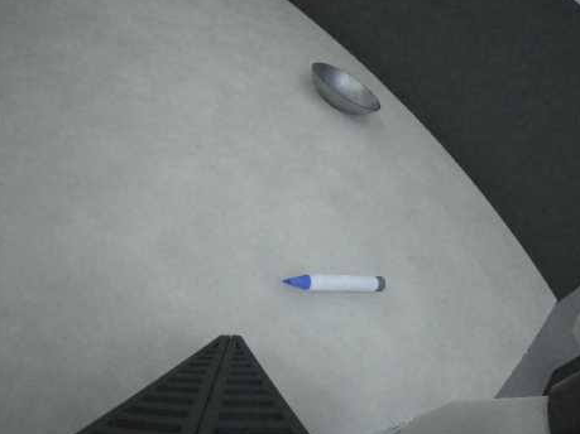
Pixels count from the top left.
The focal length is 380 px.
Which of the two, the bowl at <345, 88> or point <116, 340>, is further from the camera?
The bowl at <345, 88>.
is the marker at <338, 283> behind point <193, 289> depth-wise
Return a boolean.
True
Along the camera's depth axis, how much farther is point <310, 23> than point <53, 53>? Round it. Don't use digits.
Twenty-one inches.
